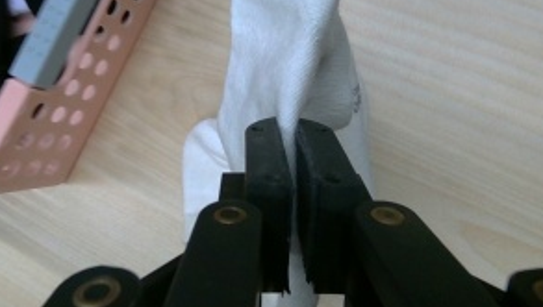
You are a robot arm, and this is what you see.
So how far away from us is pixel x=306, y=135 in this picture? Roughly is fine.
Answer: Depth: 10 centimeters.
What's the distance from my viewpoint to pixel x=325, y=184? Roughly is fine.
Answer: Maybe 8 centimeters.
does pixel x=212, y=285 sit closer to the lens than pixel x=191, y=135 does
Return a boolean.
Answer: true
Please verify whether the lens is less than 12 centimeters from pixel x=212, y=156. Return a boolean.
Answer: false
what depth is pixel x=441, y=71 at
Roughly is fine.
Answer: I'd estimate 21 centimeters.
Work out how far pixel x=386, y=67 is from the camera's viewpoint. Roughly is fine.
Answer: Roughly 21 centimeters from the viewpoint.
how far away is pixel x=441, y=71 from pixel x=212, y=285
Roughly is fine.
Answer: Roughly 19 centimeters in a straight line.
